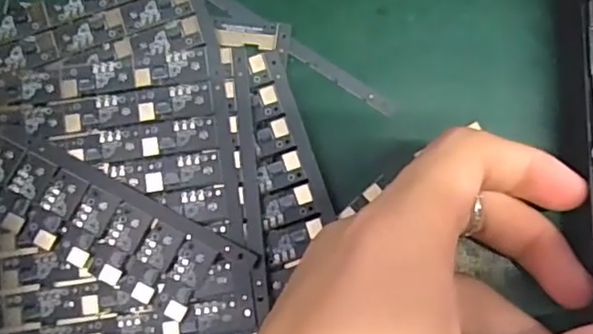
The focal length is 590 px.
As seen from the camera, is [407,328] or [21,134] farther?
[21,134]

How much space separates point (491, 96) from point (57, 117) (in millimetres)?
151

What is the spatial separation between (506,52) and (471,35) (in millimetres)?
14

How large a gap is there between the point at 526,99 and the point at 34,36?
179 millimetres

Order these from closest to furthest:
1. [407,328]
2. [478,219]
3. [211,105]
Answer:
[407,328] < [478,219] < [211,105]

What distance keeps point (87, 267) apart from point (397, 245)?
0.362ft

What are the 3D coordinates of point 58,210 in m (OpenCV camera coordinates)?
(-0.077, 0.014, 0.200)

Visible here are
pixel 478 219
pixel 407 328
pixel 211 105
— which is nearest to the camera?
pixel 407 328

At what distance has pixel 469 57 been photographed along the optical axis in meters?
0.21

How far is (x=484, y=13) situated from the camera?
0.21 metres

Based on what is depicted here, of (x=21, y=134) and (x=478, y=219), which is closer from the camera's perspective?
(x=478, y=219)

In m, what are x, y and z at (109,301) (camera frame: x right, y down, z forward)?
(-0.060, 0.044, 0.198)

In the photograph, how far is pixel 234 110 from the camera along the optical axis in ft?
0.67

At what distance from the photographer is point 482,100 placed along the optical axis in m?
0.20

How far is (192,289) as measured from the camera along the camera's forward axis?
0.19 meters

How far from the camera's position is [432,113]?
0.677 feet

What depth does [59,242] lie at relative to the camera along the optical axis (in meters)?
0.20

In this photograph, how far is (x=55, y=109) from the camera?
0.21 m

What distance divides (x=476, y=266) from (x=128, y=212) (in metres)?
0.12

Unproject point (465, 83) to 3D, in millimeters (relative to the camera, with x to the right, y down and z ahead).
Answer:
(61, -30, 206)

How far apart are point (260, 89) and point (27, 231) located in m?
0.09

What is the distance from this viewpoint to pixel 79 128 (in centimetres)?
20.7

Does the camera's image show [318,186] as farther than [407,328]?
Yes
